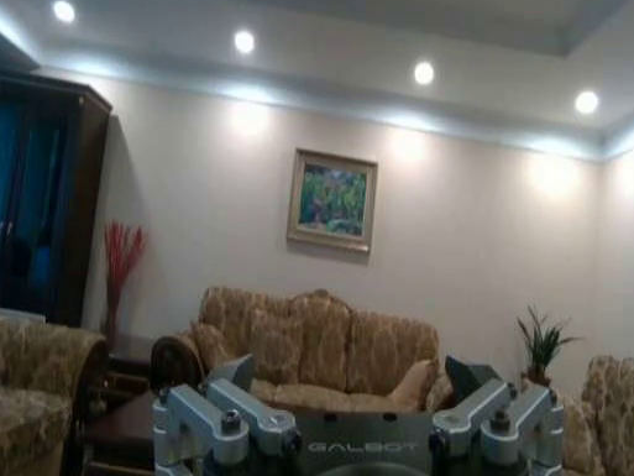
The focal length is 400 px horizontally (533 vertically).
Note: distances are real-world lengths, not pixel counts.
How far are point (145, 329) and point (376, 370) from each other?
6.869 ft

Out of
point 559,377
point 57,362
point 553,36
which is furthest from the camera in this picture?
point 559,377

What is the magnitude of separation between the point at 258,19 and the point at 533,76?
221.8 cm

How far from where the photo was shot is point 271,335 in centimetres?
323.6

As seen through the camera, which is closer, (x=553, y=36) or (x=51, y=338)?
(x=51, y=338)

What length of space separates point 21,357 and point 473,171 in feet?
11.88

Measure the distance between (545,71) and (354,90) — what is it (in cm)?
161.8

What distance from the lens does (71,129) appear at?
3448 millimetres

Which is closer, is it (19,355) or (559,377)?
(19,355)

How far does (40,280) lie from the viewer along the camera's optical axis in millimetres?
3378

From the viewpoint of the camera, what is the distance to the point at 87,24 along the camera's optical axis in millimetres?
3594

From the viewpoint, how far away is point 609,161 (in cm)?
369.8

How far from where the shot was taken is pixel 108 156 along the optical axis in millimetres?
3841

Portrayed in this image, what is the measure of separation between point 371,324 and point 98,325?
2428 mm

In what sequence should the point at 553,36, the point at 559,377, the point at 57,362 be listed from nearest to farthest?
1. the point at 57,362
2. the point at 553,36
3. the point at 559,377

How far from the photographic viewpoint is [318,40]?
324.6cm

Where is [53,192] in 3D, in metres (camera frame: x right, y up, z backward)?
(-2.214, 0.291, -3.442)

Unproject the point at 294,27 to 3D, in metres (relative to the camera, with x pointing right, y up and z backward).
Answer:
(-0.168, 1.237, -3.141)

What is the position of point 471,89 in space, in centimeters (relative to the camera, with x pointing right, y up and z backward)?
(138.1, 99.3, -351.3)

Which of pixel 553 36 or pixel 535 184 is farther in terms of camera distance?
pixel 535 184

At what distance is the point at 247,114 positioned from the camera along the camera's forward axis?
3.86 m

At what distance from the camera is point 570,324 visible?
3.65 m

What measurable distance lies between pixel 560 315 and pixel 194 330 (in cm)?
324.9
